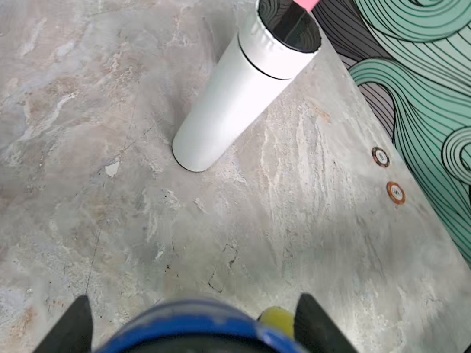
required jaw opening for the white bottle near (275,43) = 6.0 centimetres
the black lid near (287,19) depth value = 23.4 centimetres
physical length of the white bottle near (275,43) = 22.6 centimetres
